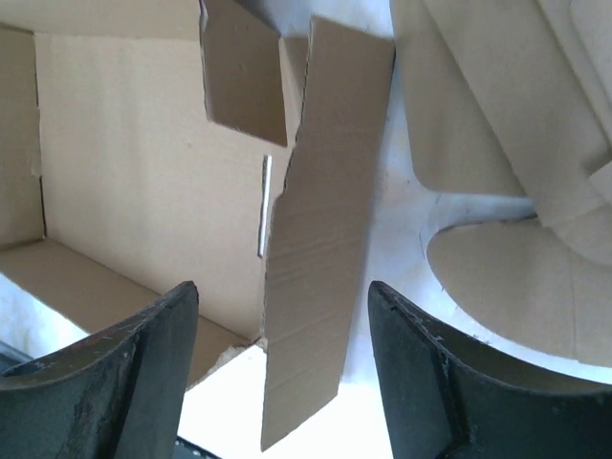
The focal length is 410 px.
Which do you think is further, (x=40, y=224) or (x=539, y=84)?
(x=40, y=224)

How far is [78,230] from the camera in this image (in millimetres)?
355

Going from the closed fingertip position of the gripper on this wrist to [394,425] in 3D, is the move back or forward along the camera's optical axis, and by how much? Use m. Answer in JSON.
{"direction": "back", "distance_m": 0.036}

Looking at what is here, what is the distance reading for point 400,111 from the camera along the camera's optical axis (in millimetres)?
183

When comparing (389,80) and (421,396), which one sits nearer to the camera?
(421,396)

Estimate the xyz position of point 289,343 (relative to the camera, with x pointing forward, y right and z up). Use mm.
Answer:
(174, -7, -48)

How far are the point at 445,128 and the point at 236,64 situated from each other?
0.090 meters

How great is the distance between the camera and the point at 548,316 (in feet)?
0.532

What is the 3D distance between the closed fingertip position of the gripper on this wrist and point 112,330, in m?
0.065

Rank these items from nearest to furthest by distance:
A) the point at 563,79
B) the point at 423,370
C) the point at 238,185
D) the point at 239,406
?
the point at 423,370
the point at 563,79
the point at 238,185
the point at 239,406

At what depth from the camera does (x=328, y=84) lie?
14.1cm

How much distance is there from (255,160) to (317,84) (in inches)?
3.97

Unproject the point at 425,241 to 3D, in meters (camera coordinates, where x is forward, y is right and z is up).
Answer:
(0.189, 0.054, -0.005)

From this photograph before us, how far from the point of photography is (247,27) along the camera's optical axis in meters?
0.180

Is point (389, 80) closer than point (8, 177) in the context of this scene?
Yes

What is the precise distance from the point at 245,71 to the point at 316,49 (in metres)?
0.055

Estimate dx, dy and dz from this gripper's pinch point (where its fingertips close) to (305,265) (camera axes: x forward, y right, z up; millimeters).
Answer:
(19, 8, 7)

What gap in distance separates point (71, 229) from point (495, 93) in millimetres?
352

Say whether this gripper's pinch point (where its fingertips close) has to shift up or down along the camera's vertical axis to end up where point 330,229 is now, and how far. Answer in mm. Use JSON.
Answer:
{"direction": "up", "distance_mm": 21}

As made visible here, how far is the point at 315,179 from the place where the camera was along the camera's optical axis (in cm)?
15.5

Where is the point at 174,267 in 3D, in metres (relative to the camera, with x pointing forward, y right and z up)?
(0.293, -0.095, -0.027)

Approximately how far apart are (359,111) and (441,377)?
4.39 inches

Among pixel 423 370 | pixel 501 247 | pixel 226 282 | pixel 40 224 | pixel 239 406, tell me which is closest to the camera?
pixel 423 370

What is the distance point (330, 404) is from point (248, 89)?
0.585 ft

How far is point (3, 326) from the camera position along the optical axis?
0.527m

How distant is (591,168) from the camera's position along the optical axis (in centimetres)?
14.1

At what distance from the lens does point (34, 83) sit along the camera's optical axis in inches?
13.52
